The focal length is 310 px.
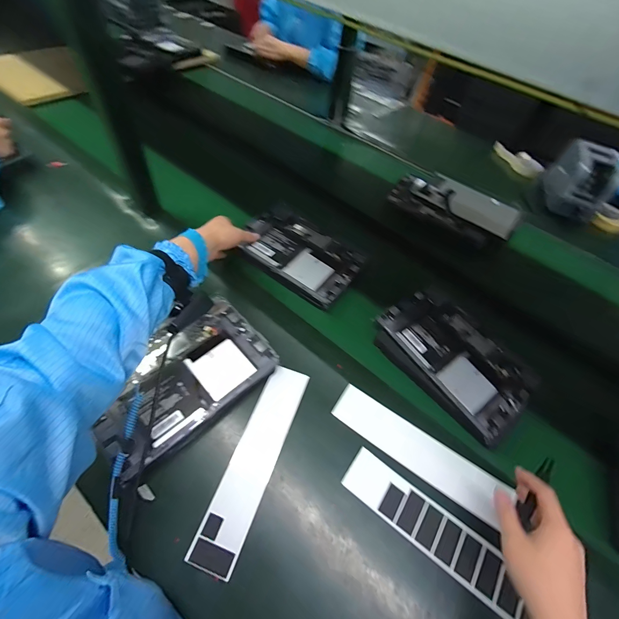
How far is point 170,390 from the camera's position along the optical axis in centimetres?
45.5

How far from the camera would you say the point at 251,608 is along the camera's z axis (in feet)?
1.167

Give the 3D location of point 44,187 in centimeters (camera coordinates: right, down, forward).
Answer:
(-59.1, -27.2, 69.9)

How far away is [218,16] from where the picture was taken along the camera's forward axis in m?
1.977

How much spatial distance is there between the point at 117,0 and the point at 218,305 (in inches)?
63.60

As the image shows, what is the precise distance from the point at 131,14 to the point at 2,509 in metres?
1.907

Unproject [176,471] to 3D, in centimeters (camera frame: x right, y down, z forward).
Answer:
(-18.1, 22.0, 42.5)

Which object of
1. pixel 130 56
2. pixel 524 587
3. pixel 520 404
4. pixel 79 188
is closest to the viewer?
pixel 524 587

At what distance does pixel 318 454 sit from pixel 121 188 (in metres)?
0.699

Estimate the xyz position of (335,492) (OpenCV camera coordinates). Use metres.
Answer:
(0.035, 0.246, 0.421)

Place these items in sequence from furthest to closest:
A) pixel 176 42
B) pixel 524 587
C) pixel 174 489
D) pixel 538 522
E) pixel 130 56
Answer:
1. pixel 176 42
2. pixel 130 56
3. pixel 174 489
4. pixel 538 522
5. pixel 524 587

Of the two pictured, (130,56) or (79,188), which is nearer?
(79,188)

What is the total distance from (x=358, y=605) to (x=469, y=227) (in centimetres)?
75.0

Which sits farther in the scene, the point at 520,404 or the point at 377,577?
the point at 520,404

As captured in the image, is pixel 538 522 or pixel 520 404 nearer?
pixel 538 522

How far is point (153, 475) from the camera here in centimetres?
41.9

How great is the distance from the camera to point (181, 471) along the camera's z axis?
42.5cm

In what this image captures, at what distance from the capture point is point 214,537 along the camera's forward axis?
386 mm

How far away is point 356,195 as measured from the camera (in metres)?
1.363

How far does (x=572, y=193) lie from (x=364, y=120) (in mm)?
671

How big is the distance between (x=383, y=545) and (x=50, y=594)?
0.349 m

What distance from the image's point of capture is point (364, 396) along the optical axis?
1.631ft

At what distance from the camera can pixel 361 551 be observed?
39.1cm
